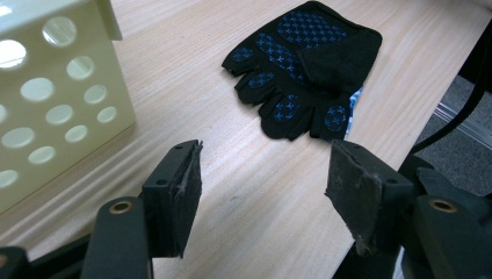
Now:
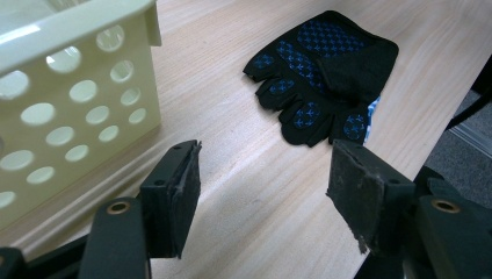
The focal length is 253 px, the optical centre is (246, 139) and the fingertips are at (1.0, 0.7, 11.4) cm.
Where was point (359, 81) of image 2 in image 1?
[340, 72]
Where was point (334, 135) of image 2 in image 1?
[315, 127]
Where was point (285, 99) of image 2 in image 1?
[265, 93]
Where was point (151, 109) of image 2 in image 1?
[122, 107]
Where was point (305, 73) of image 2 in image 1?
[286, 65]
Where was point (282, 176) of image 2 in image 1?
[262, 171]
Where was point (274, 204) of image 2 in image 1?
[253, 200]
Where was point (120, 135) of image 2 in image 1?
[90, 135]
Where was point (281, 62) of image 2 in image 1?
[261, 54]
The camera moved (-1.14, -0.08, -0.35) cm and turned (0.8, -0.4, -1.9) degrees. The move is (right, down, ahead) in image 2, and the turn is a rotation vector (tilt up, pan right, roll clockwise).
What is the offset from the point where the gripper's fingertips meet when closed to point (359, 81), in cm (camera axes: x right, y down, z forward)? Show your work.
In image 1: (340, 72)
Lens distortion: small
Without the rotation = (340, 72) rotated by (-0.8, 0.4, 1.9) degrees = (344, 79)
Disparity in x = 344 - 359 = -15 px
Pixels from centre = 344 - 246 = 98 px
Depth = (focal length * move right - pixels from centre * move ahead) / disparity = (253 * (-1.14) - 98 * (-0.35)) / (-15) = (-288.42 - (-34.3)) / (-15) = -254.12 / (-15) = 16.9 cm
Right of the camera = (x - centre x) * depth / focal length = (359 - 246) * 16.9 / 253 = 7.5 cm
Down from the camera = (y - centre y) * depth / focal length = (81 - 139) * 16.9 / 253 = -3.9 cm
From the fingertips = (right, down, depth) - fingertips = (7.5, -3.9, 16.9) - (1.0, 0.7, 11.4) = (6.5, -4.6, 5.5) cm
If I closed now, would that point be between the fingertips? no
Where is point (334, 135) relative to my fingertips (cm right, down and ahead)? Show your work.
In image 1: (315, 127)
Lens distortion: small
Without the rotation = (315, 127) rotated by (-0.8, 0.4, 1.9) degrees = (317, 133)
Disparity in x = 317 - 334 = -17 px
Pixels from centre = 317 - 246 = 71 px
Depth = (focal length * move right - pixels from centre * move ahead) / disparity = (253 * (-1.14) - 71 * (-0.35)) / (-17) = (-288.42 - (-24.85)) / (-17) = -263.57 / (-17) = 15.5 cm
Right of the camera = (x - centre x) * depth / focal length = (334 - 246) * 15.5 / 253 = 5.4 cm
Down from the camera = (y - centre y) * depth / focal length = (135 - 139) * 15.5 / 253 = -0.2 cm
From the fingertips = (right, down, depth) - fingertips = (5.4, -0.2, 15.5) - (1.0, 0.7, 11.4) = (4.4, -0.9, 4.1) cm
If I closed now, would that point be between the fingertips? no
